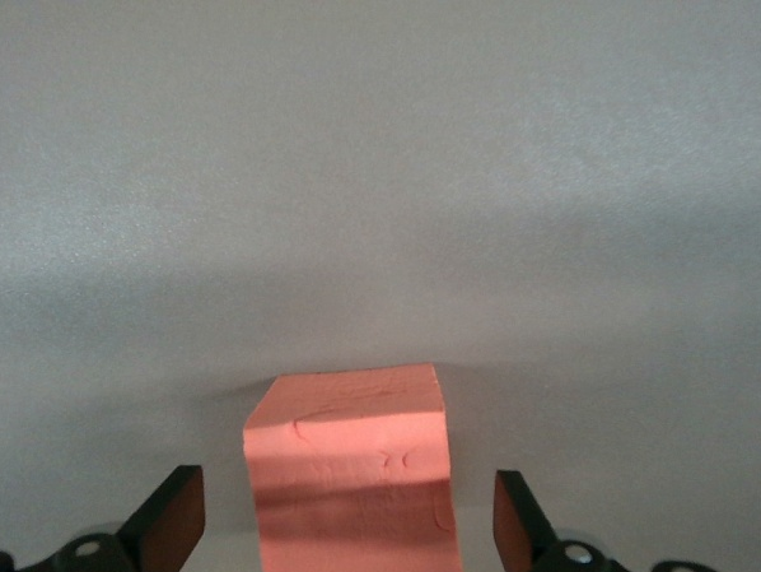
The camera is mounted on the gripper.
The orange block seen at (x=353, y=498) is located 2.5 centimeters from the end effector's fingertips.
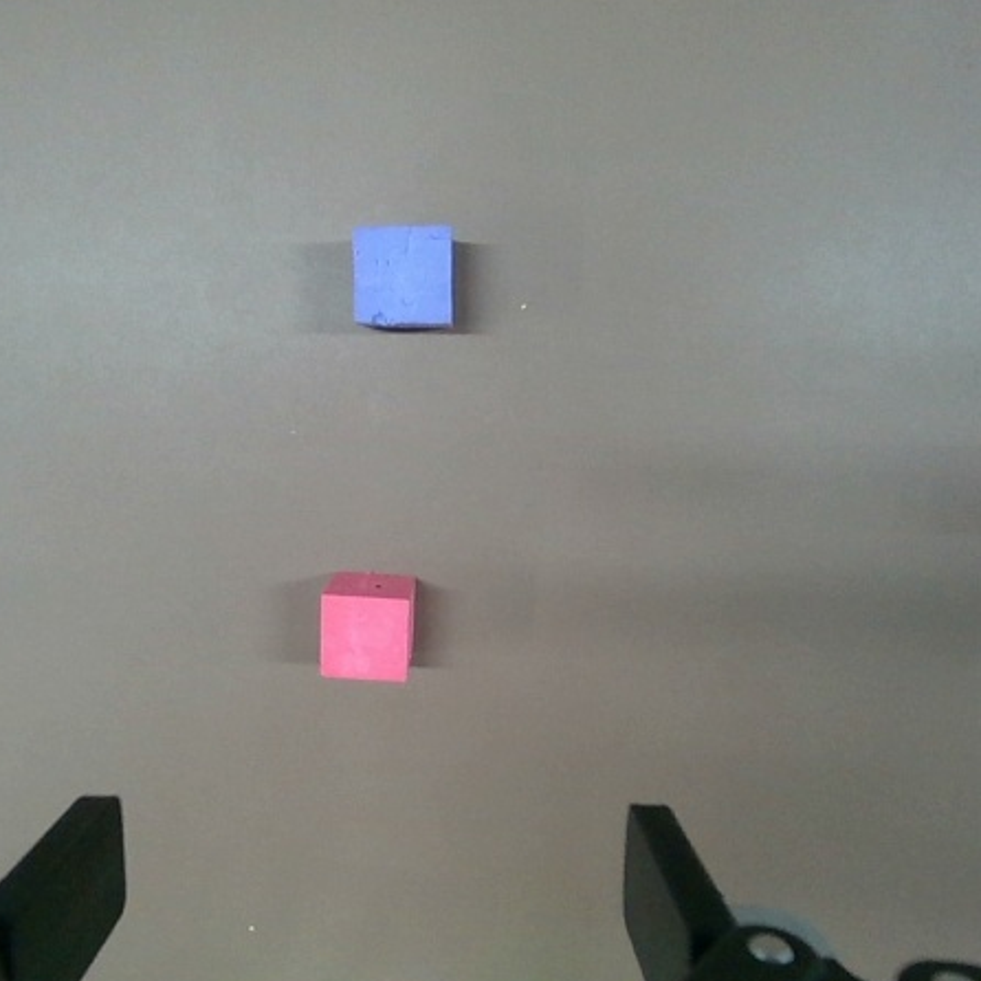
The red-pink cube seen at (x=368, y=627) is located 41.3 centimeters from the end effector's fingertips.
